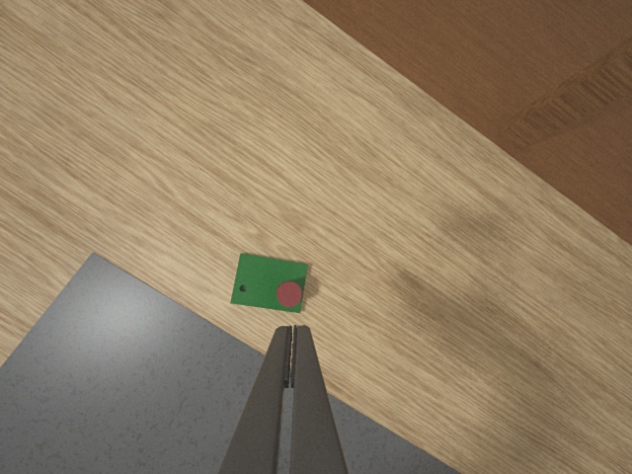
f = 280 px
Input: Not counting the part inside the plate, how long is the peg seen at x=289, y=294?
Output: 3.2 centimeters
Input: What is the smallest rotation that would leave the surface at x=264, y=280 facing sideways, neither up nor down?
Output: 90°
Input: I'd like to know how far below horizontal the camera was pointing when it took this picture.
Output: 78°
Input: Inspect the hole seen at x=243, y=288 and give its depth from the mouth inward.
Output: 0.7 centimeters
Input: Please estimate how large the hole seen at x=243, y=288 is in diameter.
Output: 0.8 centimeters
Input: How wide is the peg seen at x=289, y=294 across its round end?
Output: 2.6 centimeters
